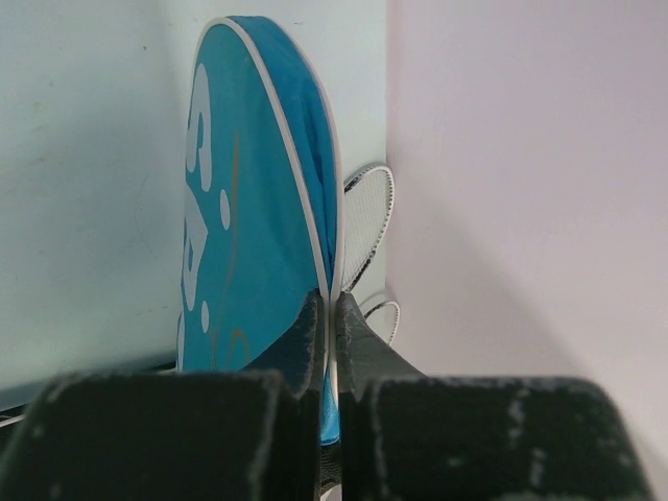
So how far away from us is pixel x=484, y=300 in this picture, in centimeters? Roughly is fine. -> I'd say 72 centimeters.
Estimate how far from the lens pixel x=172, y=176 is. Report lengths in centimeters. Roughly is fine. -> Somewhere near 34 centimeters.
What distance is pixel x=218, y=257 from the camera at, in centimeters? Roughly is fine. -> Estimated at 21 centimeters.
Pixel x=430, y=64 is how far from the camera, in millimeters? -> The depth is 527 millimeters.
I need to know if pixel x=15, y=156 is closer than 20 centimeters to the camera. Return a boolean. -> False
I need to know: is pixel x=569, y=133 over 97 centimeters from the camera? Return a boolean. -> False
